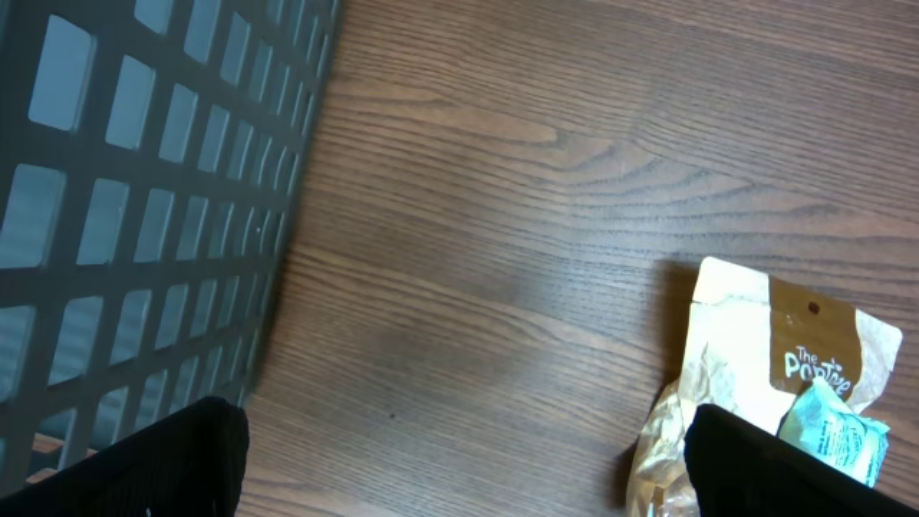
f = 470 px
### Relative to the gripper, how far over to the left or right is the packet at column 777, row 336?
17.6 centimetres right.

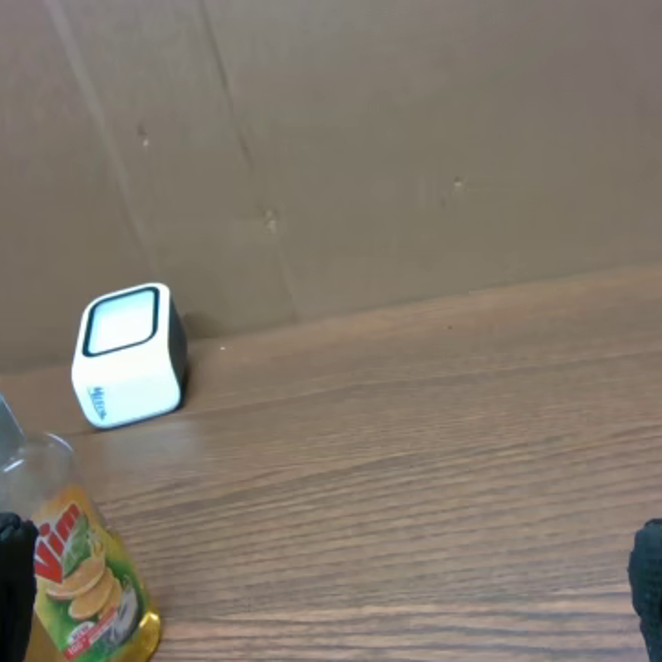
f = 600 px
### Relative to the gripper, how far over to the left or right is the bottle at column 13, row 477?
14.5 centimetres left.

